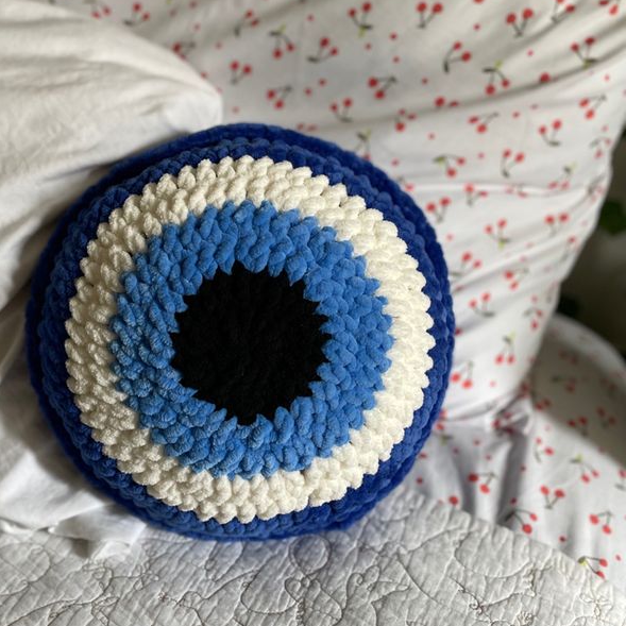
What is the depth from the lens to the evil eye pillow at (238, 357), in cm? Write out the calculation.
Edges: (26, 330), (453, 330)
Actual span parallel to the image plane ≈ 30.8 cm
Span in the image = 453 - 26 = 427 px
Focal length ≈ 920 px
Depth = focal length × actual span / span in the image = 920 × 30.8 / 427 = 66.4 cm
